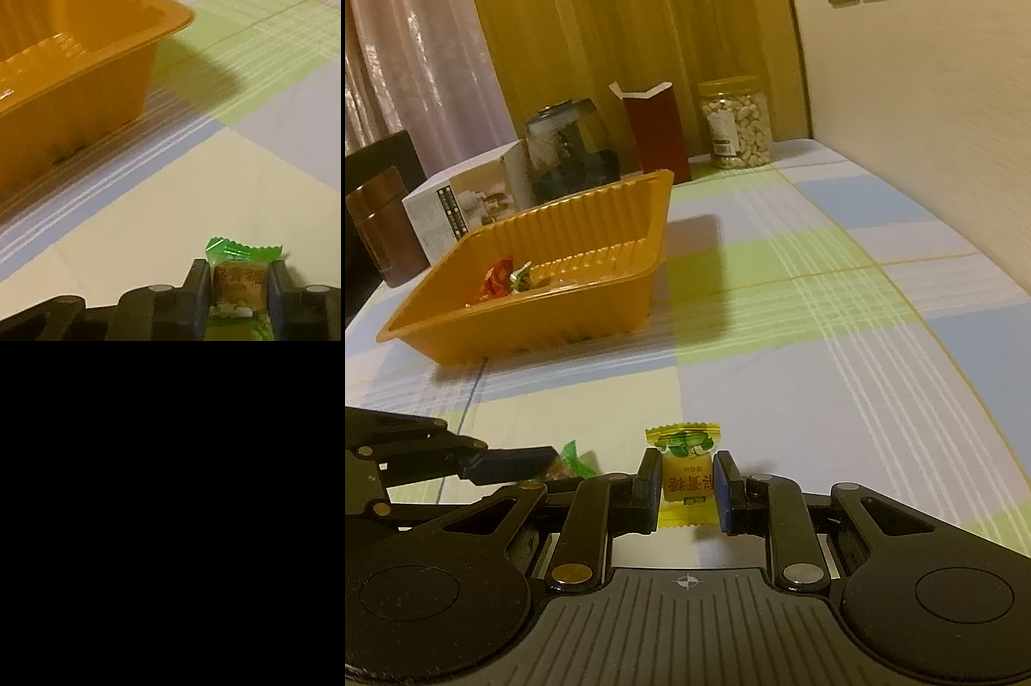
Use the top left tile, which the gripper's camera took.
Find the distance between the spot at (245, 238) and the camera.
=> About 0.189 m
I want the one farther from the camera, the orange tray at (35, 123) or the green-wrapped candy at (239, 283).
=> The orange tray
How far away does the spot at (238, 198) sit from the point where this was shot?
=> About 0.205 m
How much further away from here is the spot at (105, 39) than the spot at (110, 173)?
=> About 0.062 m
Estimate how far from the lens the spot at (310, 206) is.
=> About 0.194 m
